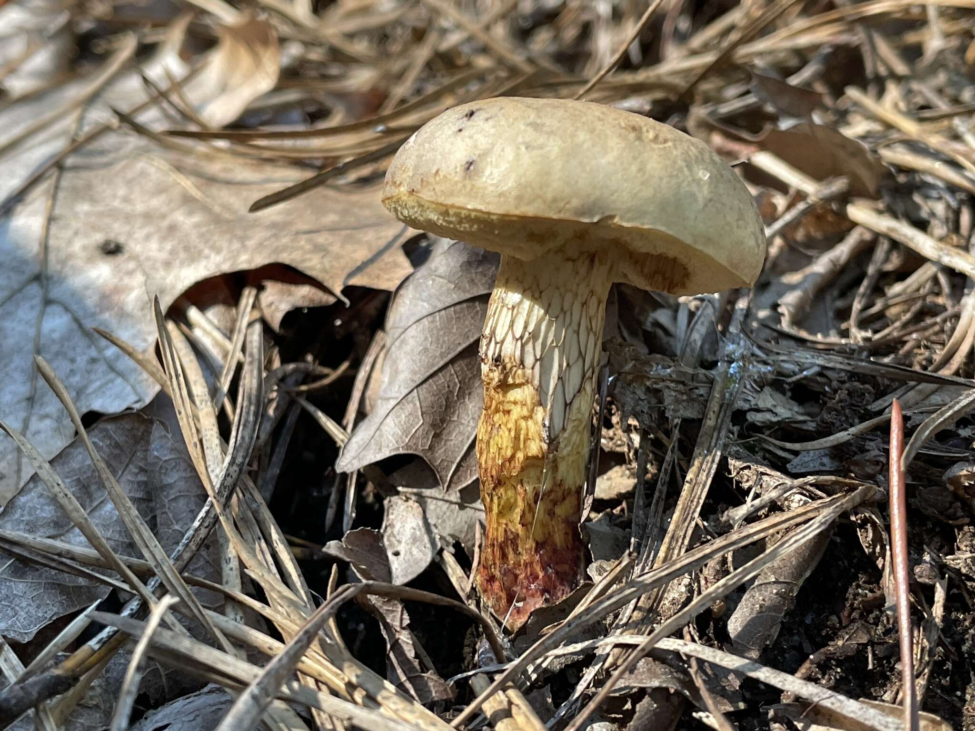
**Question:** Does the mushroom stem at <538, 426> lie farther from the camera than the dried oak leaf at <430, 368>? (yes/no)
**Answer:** No.

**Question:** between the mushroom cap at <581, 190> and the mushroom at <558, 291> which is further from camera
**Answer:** Looks like the mushroom.

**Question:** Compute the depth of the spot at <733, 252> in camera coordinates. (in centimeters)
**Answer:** About 13.0 cm from the camera.

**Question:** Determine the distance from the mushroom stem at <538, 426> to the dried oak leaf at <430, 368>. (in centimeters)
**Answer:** roughly 3.2 cm

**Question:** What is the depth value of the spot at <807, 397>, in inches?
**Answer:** 7.0 in from the camera.

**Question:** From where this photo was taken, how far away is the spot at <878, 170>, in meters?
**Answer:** Approximately 0.206 m.

